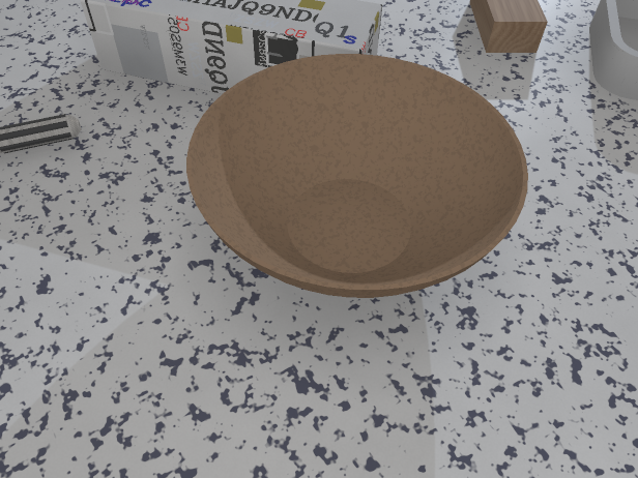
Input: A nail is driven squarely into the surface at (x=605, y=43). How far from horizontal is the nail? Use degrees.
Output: around 1°
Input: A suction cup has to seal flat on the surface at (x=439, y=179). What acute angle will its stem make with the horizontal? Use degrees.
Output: around 46°
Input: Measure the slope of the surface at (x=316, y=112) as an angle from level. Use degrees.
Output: around 49°
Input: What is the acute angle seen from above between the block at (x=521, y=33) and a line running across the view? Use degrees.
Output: around 89°
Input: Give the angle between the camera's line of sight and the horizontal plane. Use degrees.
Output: around 51°
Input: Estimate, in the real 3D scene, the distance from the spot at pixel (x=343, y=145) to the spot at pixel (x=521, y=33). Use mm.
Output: around 150 millimetres
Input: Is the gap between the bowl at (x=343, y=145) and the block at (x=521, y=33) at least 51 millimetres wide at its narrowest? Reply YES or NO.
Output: YES
